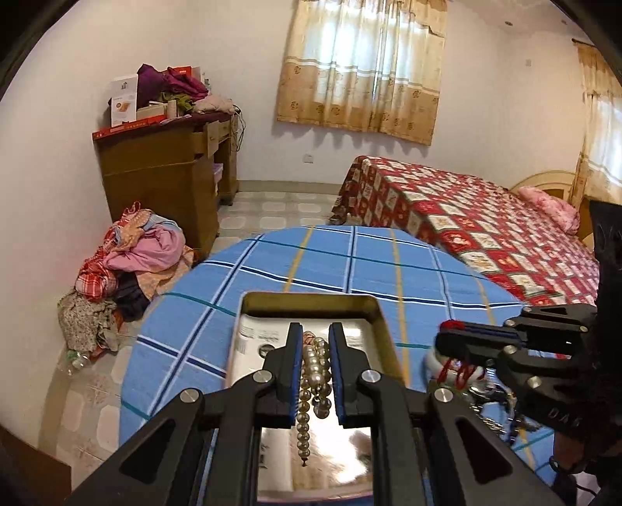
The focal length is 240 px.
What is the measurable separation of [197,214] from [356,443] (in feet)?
3.879

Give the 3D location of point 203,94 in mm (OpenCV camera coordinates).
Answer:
(-687, -1077, 1072)

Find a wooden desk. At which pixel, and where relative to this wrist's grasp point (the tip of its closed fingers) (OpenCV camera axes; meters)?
(166, 171), offset (-0.679, -0.481, 0.759)

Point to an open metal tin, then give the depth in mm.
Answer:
(368, 313), 273 mm

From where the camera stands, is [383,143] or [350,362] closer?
[350,362]

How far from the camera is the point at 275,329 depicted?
25.9 centimetres

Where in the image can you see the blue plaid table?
[350,257]

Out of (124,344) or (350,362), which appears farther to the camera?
(124,344)

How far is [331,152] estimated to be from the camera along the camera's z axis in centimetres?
202.9

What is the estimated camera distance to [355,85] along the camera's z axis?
61.91 inches

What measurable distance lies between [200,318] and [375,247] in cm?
30.2

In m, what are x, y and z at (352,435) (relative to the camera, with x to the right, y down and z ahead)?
(0.034, 0.148, 0.173)

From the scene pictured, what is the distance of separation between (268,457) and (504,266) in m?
0.600

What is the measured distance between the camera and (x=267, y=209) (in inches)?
74.09

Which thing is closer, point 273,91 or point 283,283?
point 283,283

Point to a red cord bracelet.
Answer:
(460, 367)

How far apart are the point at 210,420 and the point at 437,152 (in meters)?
2.667

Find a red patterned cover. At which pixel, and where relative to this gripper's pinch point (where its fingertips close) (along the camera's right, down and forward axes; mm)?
(485,225), offset (556, -174, 489)

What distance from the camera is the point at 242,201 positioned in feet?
6.457

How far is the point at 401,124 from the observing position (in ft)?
5.911

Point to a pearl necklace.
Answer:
(314, 369)

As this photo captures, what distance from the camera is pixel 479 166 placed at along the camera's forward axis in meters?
2.084

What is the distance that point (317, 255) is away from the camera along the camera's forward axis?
0.375 metres
